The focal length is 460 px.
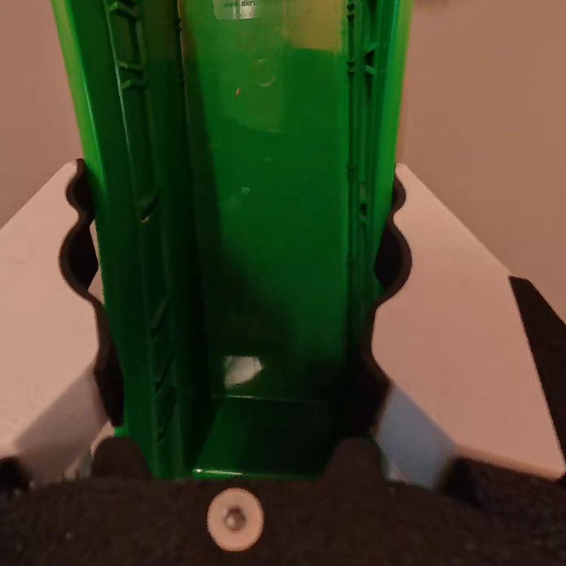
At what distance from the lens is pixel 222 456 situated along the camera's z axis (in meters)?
0.236

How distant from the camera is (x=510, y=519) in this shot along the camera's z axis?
0.204ft

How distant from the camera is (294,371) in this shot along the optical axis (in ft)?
0.788

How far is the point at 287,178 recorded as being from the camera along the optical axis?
198mm

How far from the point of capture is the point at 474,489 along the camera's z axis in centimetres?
6.5

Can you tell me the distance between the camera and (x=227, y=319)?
9.05 inches

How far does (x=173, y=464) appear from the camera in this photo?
0.208 m

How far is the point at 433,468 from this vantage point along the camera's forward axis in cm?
7.2
